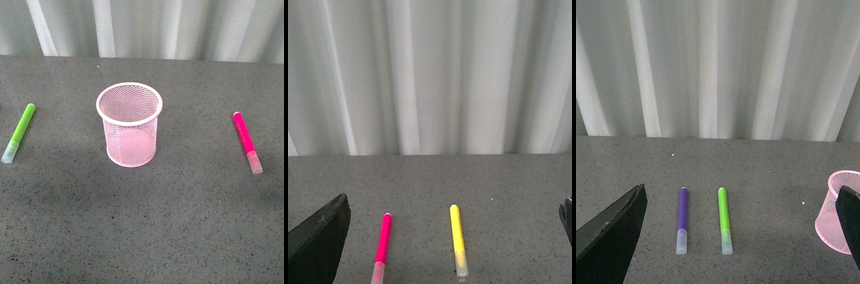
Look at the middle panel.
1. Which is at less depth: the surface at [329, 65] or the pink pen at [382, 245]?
The pink pen at [382, 245]
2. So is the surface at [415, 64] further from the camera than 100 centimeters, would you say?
No
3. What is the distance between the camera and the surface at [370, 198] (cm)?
~44.4 centimeters
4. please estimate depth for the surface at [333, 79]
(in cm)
~50.6 centimeters
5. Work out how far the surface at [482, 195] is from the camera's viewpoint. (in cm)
~44.4 centimeters
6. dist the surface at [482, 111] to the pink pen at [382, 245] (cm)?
~39.1 centimeters
